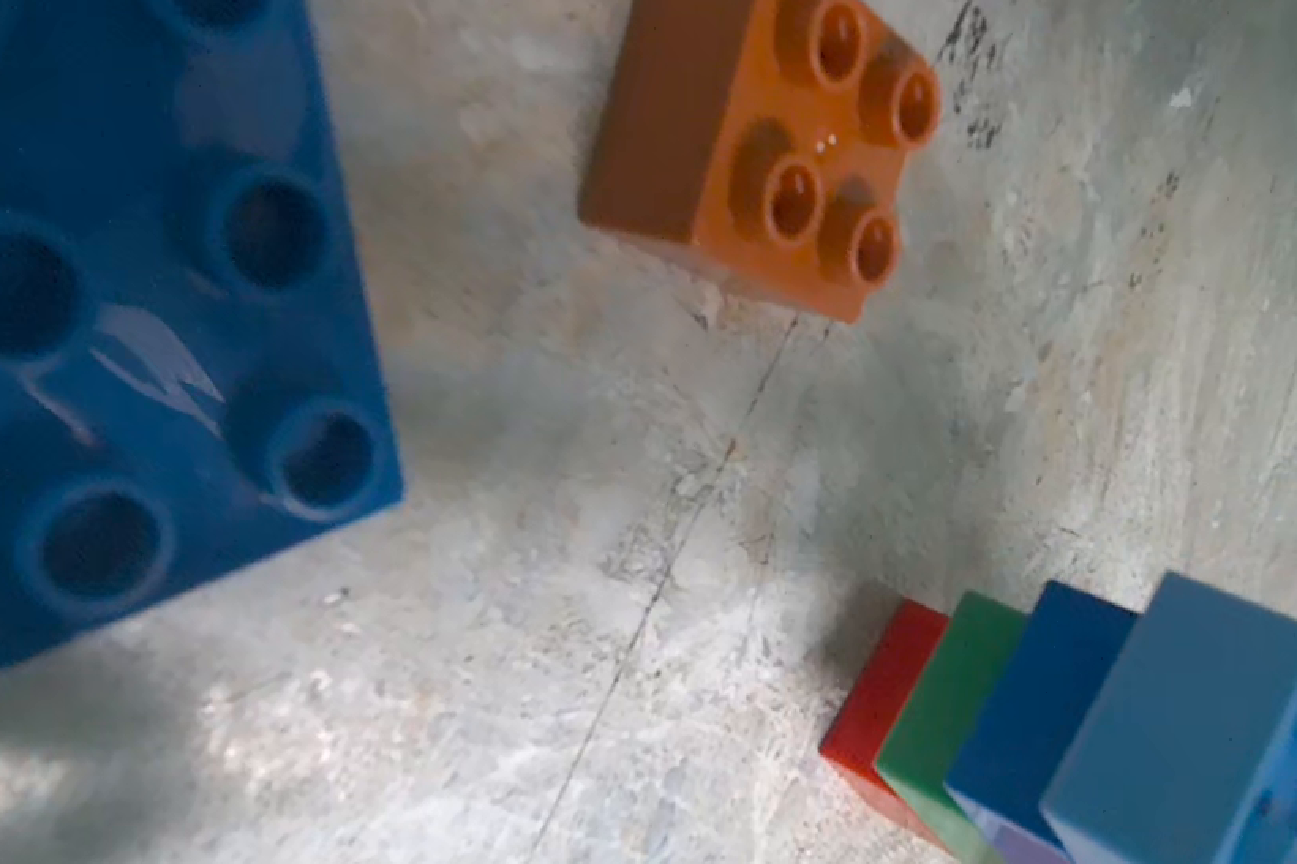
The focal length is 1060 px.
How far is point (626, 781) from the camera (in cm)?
15.5
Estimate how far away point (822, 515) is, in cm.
17.5
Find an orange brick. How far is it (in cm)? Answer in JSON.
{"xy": [773, 114], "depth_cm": 11.6}
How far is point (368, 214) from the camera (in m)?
0.104
